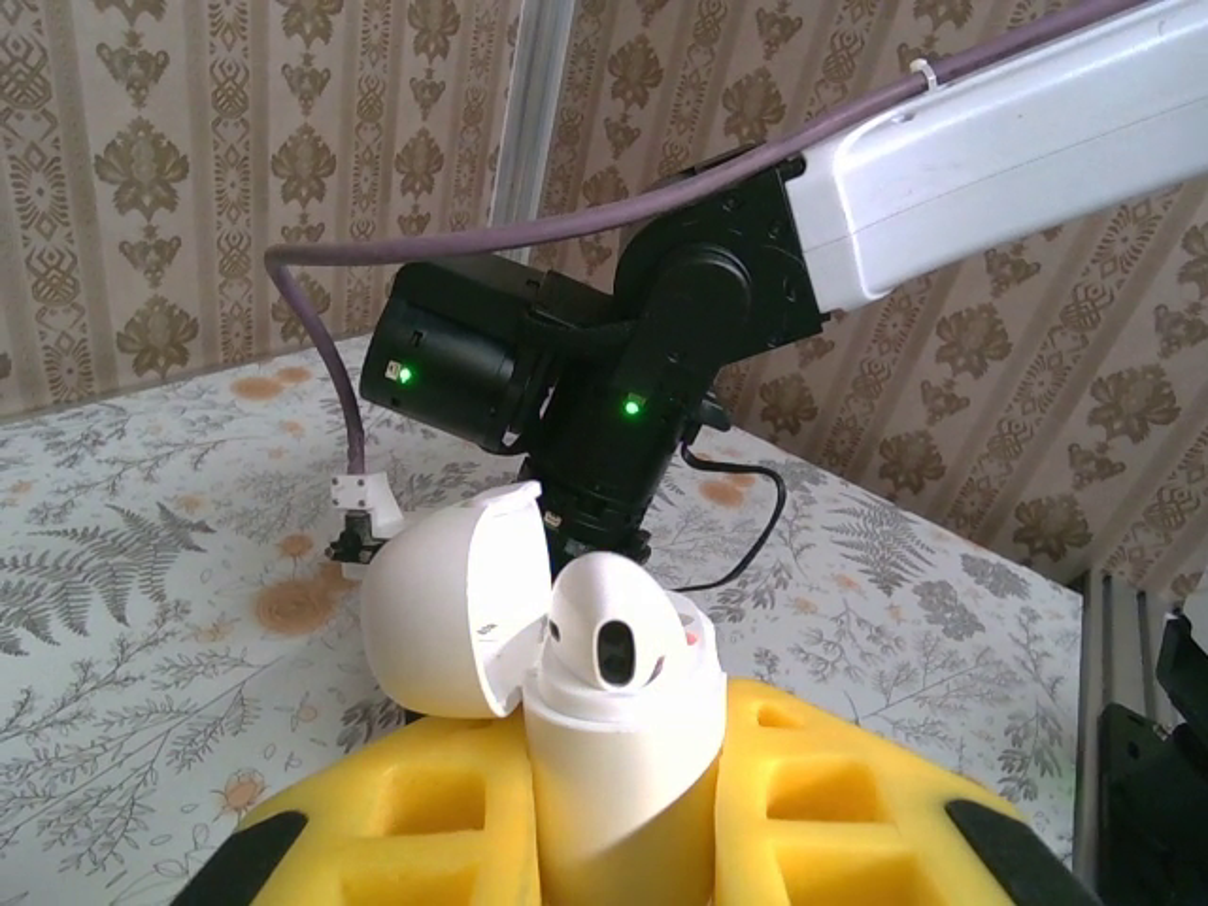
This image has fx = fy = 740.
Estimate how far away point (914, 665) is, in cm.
51.4
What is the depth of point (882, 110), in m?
0.245
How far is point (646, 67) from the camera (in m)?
0.771
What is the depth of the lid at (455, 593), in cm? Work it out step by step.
Physical size ≈ 2.1 cm
Opposite edges: (444, 510), (472, 716)
Size in pixels = √((472 - 444)² + (716 - 510)²) = 208 px
Distance from the camera = focal length · physical size / size in pixels = 740 · 2.1 / 208 = 7.5 cm
